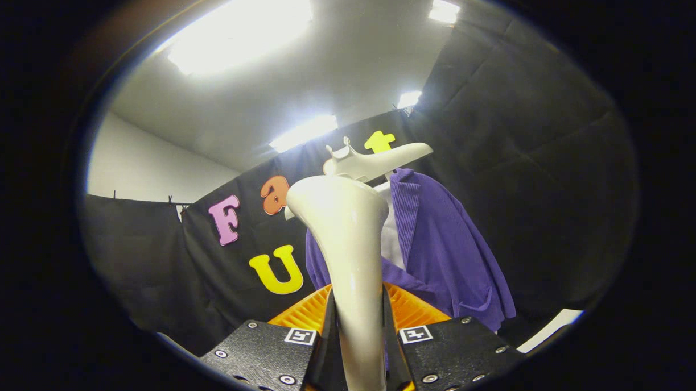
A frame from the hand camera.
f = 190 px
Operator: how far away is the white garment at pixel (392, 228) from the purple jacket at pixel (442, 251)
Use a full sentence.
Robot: From the purple jacket at pixel (442, 251) to the white garment at pixel (392, 228) it is 106 mm.
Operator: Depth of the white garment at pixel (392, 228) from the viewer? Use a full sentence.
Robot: Seen from the camera, the white garment at pixel (392, 228) lies at a depth of 336 mm.
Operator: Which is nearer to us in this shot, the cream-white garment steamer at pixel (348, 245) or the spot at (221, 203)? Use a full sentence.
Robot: Between the cream-white garment steamer at pixel (348, 245) and the spot at (221, 203), the one that comes first in depth is the cream-white garment steamer at pixel (348, 245).
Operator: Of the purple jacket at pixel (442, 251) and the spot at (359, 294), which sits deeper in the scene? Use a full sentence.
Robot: Comparing the spot at (359, 294) and the purple jacket at pixel (442, 251), the more distant object is the purple jacket at pixel (442, 251).
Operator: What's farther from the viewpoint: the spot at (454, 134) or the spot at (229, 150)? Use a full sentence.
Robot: Of the spot at (454, 134) and the spot at (229, 150), the one sitting further away is the spot at (229, 150).
